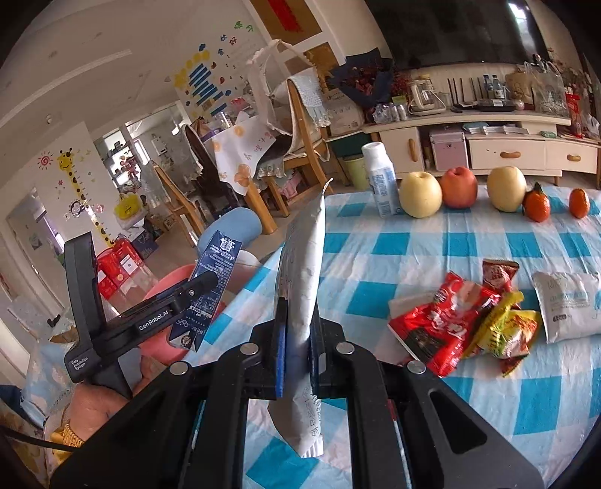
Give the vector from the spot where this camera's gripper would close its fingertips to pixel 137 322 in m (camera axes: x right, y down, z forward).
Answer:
(-0.117, 0.019, 0.002)

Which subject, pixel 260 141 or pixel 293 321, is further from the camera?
pixel 260 141

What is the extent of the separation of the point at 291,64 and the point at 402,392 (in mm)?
1981

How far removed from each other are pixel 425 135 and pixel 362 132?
41.2 cm

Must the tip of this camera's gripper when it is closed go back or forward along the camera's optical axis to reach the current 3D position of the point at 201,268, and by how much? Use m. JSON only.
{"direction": "forward", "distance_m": 0.091}

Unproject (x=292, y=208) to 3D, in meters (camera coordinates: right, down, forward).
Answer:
(-0.036, -0.297, 1.822)

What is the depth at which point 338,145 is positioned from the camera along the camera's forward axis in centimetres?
149.7

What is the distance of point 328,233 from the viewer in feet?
1.449

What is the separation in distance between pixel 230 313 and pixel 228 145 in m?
1.214

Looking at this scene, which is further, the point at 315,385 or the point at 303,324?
the point at 303,324

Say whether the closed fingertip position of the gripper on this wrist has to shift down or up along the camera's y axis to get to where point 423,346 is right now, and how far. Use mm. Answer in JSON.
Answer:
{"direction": "down", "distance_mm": 53}

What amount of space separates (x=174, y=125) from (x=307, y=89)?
170.60 inches

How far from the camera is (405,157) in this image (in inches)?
48.45

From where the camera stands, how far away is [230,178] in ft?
4.379

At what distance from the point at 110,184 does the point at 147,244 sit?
1101 millimetres

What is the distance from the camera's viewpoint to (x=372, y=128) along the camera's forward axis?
4.019 feet

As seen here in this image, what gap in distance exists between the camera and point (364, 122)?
1.335 metres

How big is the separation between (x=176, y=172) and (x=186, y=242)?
953 millimetres

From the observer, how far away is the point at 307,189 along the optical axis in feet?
6.584

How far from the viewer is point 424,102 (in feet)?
3.281

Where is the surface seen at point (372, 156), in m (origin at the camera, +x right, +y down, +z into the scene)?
(0.126, -0.149, 0.352)

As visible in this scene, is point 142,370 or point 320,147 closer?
point 142,370

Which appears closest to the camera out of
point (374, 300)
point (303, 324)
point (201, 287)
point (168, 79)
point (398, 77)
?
point (303, 324)

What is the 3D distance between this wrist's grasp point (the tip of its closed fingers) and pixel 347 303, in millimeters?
174

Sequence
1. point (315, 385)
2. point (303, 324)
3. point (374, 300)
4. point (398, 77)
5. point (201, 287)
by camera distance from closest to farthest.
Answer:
point (315, 385)
point (303, 324)
point (201, 287)
point (374, 300)
point (398, 77)

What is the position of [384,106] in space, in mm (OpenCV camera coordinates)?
(514, -820, 1110)

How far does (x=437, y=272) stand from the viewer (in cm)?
25.9
